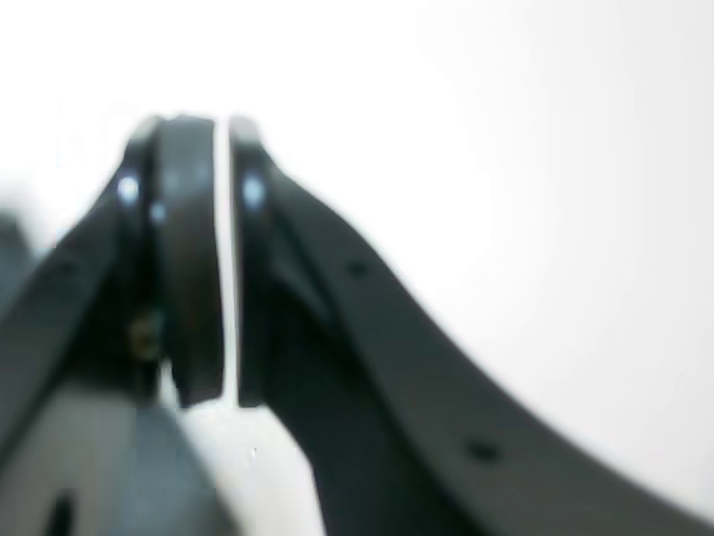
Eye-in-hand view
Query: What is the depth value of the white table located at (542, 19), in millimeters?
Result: Looks like 245 millimeters.
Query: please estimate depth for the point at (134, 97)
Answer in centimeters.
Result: It's roughly 17.9 centimeters from the lens.
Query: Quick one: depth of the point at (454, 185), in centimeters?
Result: 22.6 centimeters or so.
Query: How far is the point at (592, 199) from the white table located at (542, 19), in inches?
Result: My estimate is 2.5 inches.
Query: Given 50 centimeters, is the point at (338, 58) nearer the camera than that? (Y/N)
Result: Y
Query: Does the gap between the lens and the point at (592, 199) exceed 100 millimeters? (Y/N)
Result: Y
